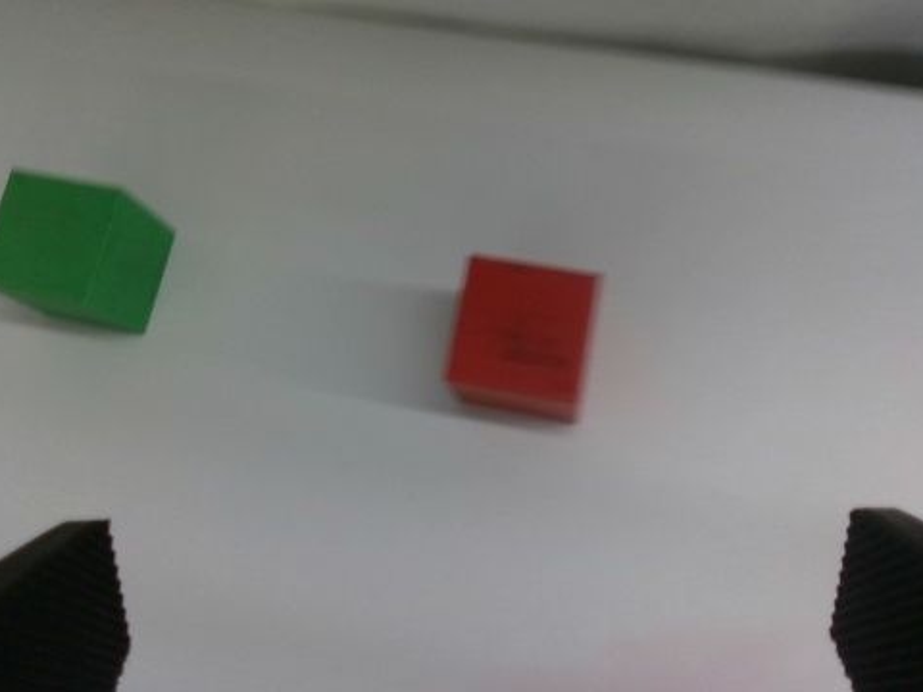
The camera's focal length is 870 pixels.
* **the red cube forward separation from the jaw tips along the tool axis (inches):** 8
* **left or right from the fingertips to the red cube:** right
